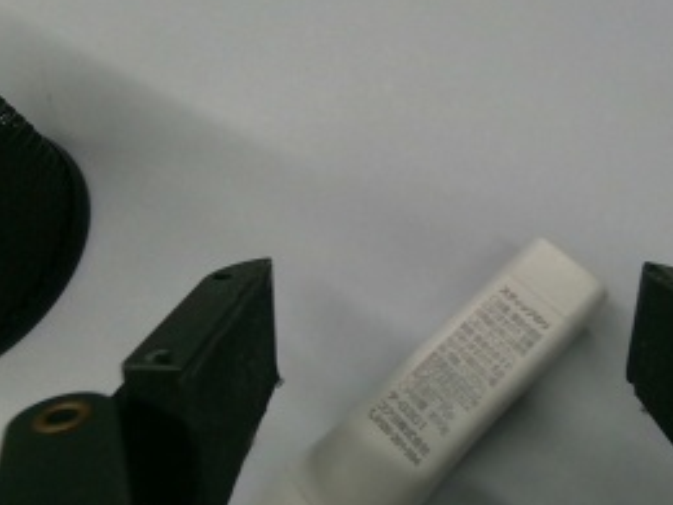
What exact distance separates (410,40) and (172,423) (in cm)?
14.5

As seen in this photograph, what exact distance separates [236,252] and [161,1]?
0.106m

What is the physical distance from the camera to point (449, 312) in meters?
0.135

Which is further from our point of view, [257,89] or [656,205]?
[257,89]

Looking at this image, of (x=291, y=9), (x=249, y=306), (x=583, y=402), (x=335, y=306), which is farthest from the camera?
(x=291, y=9)

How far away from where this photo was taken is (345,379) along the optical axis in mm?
132

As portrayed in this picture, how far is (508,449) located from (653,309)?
0.051 meters

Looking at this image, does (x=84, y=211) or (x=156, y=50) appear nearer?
(x=84, y=211)

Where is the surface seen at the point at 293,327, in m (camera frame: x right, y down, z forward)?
(-0.010, 0.018, 0.141)

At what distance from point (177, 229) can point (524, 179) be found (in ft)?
0.313

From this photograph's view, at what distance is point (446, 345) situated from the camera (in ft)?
0.359

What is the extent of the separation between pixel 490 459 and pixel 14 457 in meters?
0.091

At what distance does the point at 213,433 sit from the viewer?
0.237 ft

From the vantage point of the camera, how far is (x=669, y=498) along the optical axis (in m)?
0.108

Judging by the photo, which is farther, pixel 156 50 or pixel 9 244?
pixel 156 50

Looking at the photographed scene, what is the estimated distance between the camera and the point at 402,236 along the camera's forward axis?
0.146 metres

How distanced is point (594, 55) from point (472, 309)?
0.098 metres

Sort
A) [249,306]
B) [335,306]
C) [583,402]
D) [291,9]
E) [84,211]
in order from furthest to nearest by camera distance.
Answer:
[291,9] > [84,211] > [335,306] > [583,402] > [249,306]

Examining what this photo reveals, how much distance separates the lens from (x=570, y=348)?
0.411 ft

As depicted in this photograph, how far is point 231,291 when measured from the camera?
8.5cm

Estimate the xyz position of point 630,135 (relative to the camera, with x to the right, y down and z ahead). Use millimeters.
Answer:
(81, -32, 147)

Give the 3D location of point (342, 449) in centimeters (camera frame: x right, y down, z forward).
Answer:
(0.1, 3.6, 10.3)

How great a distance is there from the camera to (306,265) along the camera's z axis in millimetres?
147
